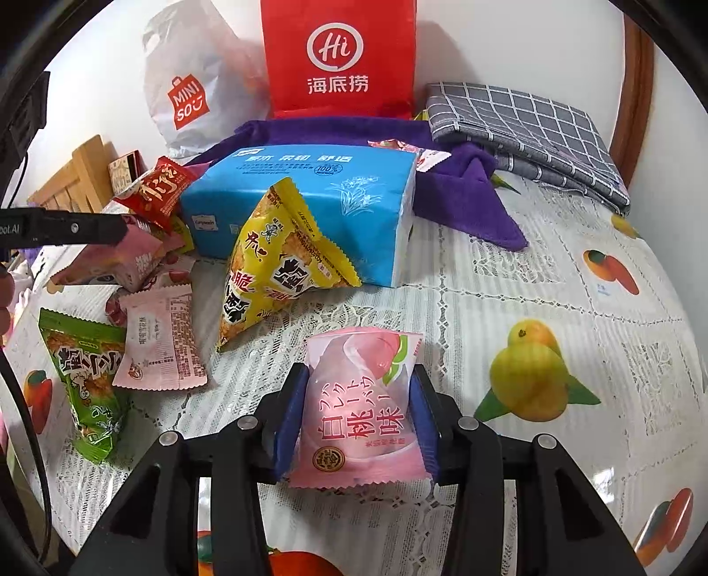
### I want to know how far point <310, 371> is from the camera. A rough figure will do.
The depth is 0.11 m.

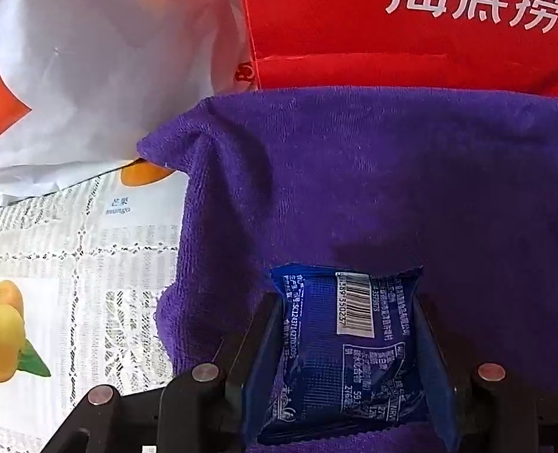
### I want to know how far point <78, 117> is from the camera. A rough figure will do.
The depth is 0.15 m.

